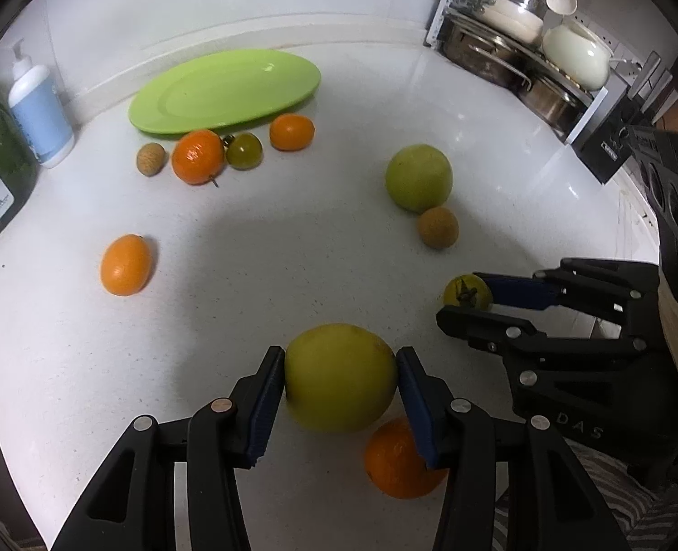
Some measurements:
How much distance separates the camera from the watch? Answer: Watch not visible.
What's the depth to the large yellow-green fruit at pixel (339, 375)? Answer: 10 centimeters.
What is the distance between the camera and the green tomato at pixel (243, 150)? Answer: 18 centimeters.
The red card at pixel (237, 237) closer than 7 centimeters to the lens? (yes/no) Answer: Not visible.
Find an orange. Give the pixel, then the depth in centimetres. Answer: (400, 462), 10 centimeters
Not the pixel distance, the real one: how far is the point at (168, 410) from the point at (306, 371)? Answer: 9 centimeters.
